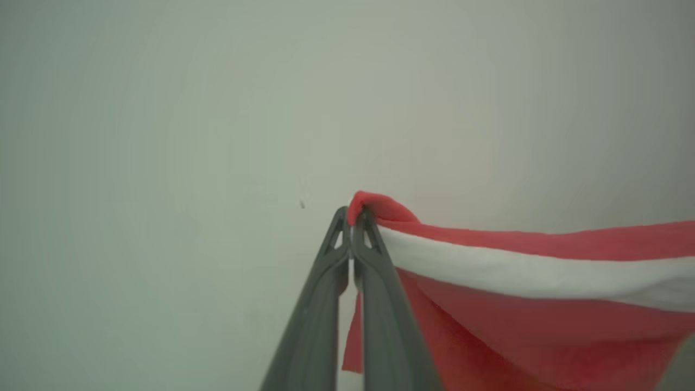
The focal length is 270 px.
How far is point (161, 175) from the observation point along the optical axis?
25.9cm

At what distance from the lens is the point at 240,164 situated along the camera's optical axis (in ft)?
1.00

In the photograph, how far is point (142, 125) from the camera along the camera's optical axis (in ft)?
0.82

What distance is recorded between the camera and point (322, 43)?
0.37 meters

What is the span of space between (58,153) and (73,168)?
0.03 meters

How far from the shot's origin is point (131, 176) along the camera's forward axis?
25.1 centimetres

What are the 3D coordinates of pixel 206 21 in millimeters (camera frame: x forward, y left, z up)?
(265, 149, 194)

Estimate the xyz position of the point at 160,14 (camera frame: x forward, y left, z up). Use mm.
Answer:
(262, 197, 202)

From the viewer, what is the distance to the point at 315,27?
1.186 feet

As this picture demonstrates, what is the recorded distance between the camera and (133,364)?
28.1 centimetres

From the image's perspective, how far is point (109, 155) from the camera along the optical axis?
0.814ft

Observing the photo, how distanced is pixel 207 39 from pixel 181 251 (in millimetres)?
228

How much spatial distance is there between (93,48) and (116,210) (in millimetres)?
205

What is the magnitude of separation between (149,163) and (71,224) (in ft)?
0.32

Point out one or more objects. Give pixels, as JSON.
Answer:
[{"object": "garment", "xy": [488, 337]}]

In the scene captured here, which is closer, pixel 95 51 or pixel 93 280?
pixel 93 280
